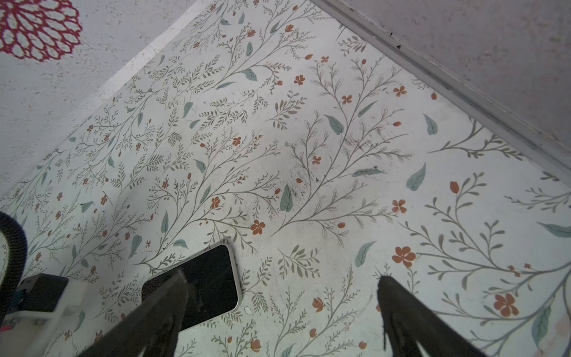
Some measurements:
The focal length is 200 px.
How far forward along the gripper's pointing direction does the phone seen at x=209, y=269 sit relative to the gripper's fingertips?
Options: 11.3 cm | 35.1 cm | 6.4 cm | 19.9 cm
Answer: 11.3 cm
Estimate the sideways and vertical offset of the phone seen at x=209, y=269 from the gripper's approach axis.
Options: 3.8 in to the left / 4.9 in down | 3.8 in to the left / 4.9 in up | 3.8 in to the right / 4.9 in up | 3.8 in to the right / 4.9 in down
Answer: 3.8 in to the left / 4.9 in down
